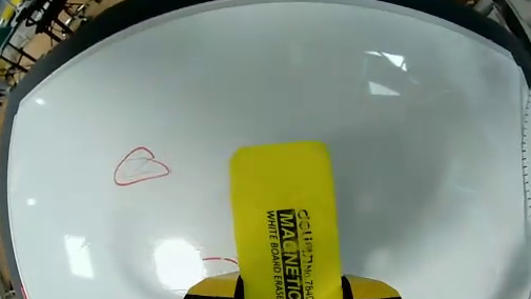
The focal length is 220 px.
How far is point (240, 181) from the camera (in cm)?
9.8
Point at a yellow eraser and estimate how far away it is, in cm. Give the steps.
Pixel: (282, 191)
Endpoints: (237, 253), (338, 244)
Apparent size = sqrt((338 - 237)^2 + (253 - 244)^2) = 101 px
Physical size: about 4.5 cm
Distance = focal length * physical size / apparent size = 220 * 4.5 / 101 = 9.8 cm
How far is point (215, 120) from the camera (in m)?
0.147
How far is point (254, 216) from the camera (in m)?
0.096
